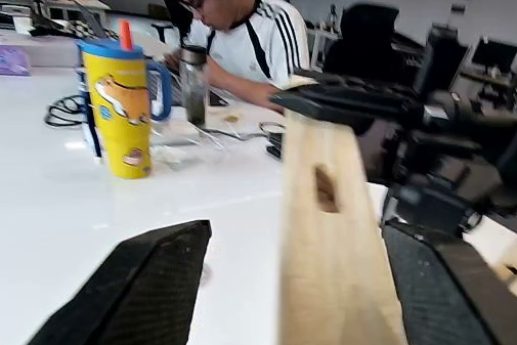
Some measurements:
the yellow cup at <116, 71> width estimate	5.3 in
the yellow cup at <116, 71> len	8.3 in
